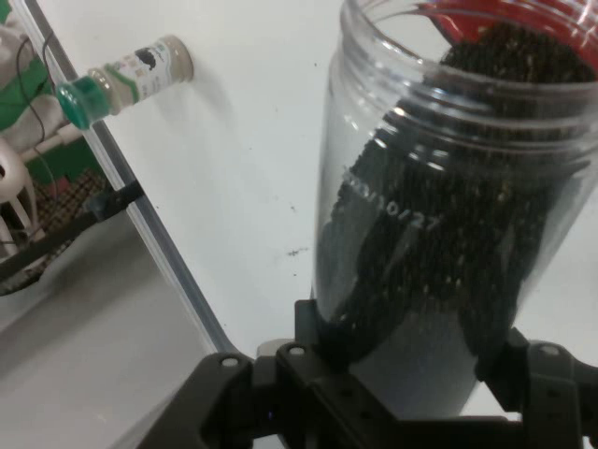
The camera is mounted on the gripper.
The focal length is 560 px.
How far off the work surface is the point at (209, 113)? It's 0.0 cm up.
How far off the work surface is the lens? The camera is at 23.9 cm.
